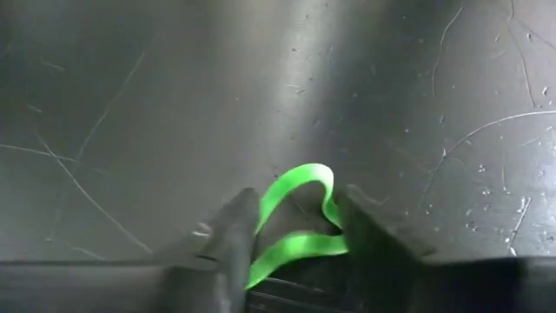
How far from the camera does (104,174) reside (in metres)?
0.10

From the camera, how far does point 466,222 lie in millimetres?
102

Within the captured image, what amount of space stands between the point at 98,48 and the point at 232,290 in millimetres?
127

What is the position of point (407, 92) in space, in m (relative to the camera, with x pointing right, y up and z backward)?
(0.057, 0.027, -0.123)

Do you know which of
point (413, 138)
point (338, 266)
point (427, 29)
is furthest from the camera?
point (427, 29)

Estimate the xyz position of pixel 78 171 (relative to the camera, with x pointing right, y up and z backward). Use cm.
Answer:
(-7.1, -0.6, -10.1)

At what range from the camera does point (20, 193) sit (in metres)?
0.10

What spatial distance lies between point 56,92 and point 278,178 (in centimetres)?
9.7

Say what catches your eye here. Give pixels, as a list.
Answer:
- green rubber band [295,217]

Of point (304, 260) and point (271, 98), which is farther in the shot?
point (271, 98)

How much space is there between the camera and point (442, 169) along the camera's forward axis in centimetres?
10.9

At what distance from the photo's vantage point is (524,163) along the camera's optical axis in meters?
0.11

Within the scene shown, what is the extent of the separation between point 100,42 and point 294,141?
0.10 meters

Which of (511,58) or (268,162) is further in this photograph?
(511,58)

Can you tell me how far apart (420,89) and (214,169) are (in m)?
0.10

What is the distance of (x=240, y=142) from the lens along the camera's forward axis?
0.350 feet

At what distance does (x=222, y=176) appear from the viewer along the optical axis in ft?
0.35

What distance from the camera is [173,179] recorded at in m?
0.10
